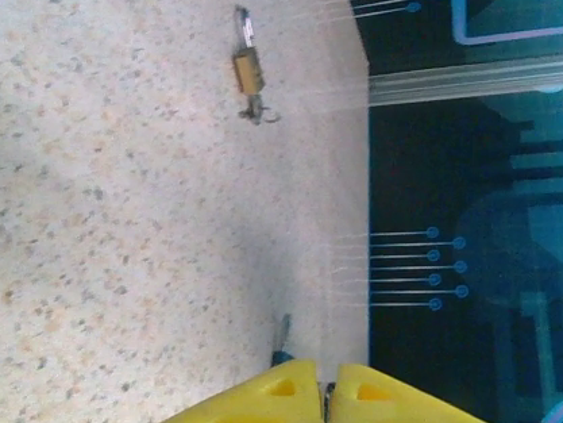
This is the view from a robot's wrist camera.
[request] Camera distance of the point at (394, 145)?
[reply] Roughly 34.1 in.
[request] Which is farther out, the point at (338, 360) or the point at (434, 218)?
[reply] The point at (434, 218).
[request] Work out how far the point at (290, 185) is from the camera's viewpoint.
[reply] Roughly 16.5 in.
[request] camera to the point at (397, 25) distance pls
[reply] Roughly 30.0 in.
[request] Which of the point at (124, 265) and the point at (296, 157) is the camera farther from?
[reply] The point at (296, 157).
